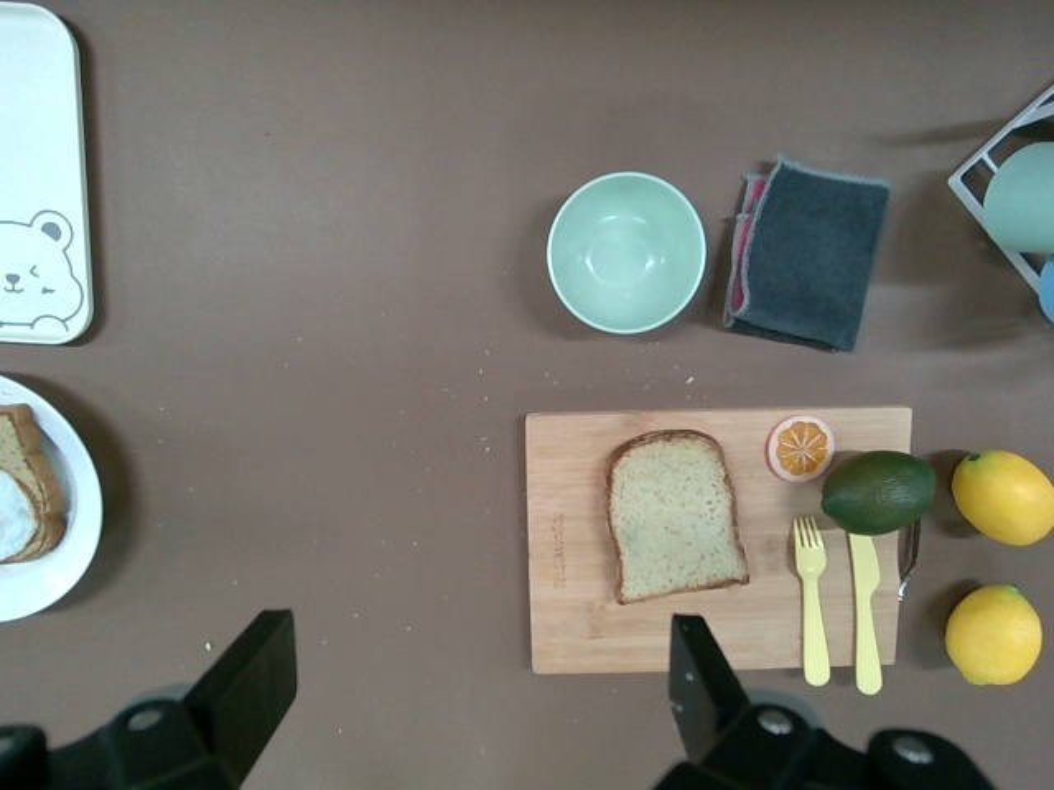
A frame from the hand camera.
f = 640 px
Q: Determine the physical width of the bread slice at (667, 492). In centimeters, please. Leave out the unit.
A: 10.8
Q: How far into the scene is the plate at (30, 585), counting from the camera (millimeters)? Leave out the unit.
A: 563
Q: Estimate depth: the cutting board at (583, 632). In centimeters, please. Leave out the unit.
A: 56.8
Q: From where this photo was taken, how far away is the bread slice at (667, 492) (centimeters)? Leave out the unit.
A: 54.8
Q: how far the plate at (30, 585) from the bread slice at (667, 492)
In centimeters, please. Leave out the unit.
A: 57.1
